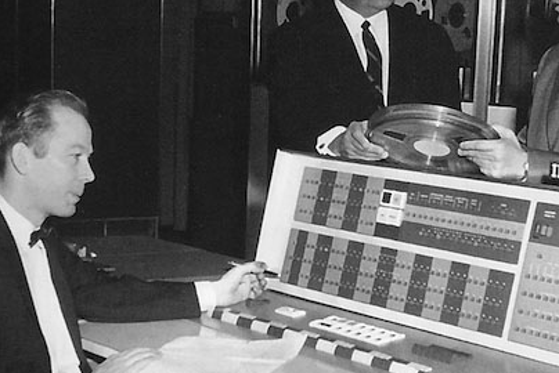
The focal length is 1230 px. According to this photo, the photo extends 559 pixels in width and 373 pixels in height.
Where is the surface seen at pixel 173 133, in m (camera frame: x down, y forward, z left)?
(-0.35, 8.17, 0.70)

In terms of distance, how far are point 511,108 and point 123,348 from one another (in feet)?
10.3

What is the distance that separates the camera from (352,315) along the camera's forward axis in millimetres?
2725

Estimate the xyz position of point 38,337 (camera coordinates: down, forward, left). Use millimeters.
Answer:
(293, 2382, 467)

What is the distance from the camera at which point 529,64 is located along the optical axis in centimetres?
579

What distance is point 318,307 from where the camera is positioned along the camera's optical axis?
9.21ft

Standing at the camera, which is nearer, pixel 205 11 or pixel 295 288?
pixel 295 288

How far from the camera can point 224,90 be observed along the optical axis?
7.04 metres

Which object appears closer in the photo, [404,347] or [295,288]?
[404,347]

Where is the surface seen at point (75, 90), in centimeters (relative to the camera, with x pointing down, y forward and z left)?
(-54, 696, 115)

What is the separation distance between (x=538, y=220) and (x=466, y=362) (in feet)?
1.03

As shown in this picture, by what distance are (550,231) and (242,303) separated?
799 mm

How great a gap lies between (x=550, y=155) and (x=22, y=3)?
16.5ft

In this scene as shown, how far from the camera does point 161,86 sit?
7730mm

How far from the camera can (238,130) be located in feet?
23.2

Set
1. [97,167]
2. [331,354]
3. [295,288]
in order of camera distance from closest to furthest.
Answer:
1. [331,354]
2. [295,288]
3. [97,167]

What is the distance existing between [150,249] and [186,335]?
3.32 feet

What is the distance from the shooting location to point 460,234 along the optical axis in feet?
8.33

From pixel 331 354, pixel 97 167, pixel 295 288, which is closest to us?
pixel 331 354

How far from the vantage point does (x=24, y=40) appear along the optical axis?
7.02 metres

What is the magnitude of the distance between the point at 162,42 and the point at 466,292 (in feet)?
18.4

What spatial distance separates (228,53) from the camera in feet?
23.1

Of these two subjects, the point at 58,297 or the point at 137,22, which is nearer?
the point at 58,297
